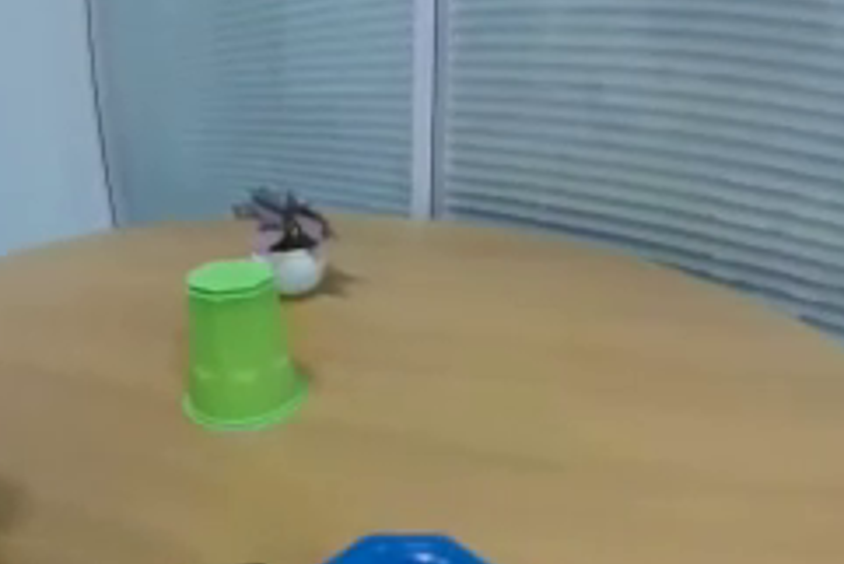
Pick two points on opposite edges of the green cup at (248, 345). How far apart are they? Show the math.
Actual size ≈ 5.1 cm
Endpoints: (190, 345), (285, 345)
Size in pixels = 285 - 190 = 95 px
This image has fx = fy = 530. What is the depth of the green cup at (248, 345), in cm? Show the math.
Depth = focal length · actual size / size in pixels = 530 · 5.1 / 95 = 28.5 cm
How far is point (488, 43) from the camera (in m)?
0.65
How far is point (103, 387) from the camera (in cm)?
31.2
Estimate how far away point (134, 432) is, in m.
0.27
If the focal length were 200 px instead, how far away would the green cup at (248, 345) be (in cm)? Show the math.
Depth = focal length · actual size / size in pixels = 200 · 5.1 / 95 = 10.7 cm
